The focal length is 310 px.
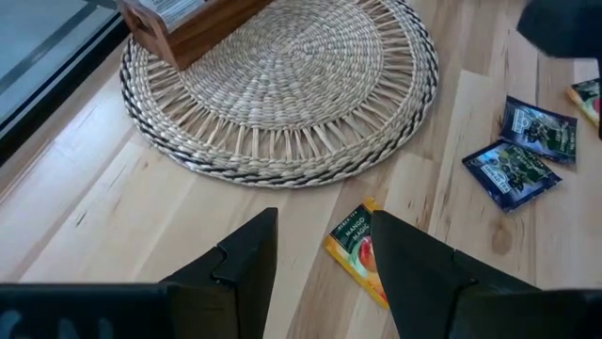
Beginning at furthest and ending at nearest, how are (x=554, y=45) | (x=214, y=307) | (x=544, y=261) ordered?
(x=544, y=261), (x=554, y=45), (x=214, y=307)

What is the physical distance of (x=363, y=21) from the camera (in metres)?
0.399

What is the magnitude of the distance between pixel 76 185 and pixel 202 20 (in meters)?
0.218

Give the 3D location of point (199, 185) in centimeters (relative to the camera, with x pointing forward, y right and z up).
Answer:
(29.2, -9.9, -1.2)

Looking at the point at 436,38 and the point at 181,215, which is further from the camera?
the point at 436,38

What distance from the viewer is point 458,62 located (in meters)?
0.377

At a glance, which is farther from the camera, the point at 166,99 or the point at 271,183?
the point at 166,99

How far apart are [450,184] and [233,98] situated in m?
0.243

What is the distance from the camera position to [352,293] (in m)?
0.251

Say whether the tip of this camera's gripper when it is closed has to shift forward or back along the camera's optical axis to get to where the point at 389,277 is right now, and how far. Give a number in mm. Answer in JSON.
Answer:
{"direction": "back", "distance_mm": 20}

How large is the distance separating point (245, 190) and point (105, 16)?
29.2 centimetres

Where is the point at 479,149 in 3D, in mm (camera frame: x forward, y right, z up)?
(320, 186, 24)

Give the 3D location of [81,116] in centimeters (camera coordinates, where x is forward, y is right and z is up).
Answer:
(32.5, -23.9, 6.0)

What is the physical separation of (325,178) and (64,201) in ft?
0.808

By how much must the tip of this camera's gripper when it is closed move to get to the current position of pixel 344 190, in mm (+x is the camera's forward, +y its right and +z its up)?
(184, 30, 1)

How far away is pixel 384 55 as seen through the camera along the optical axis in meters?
0.373

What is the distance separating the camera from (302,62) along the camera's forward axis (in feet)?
1.190

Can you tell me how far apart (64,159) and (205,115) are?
5.69 inches

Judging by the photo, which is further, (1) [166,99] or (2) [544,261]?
(1) [166,99]

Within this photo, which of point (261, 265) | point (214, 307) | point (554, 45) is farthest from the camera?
point (554, 45)

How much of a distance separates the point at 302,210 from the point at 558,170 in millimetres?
268

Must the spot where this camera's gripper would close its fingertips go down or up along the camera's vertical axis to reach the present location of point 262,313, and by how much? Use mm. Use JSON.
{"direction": "down", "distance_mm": 19}

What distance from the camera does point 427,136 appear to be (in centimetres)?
32.6

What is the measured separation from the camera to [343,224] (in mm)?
276

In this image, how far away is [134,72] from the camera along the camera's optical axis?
0.348 m

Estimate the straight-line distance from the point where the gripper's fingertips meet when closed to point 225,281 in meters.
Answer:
0.057

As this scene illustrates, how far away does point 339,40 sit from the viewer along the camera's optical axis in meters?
0.382
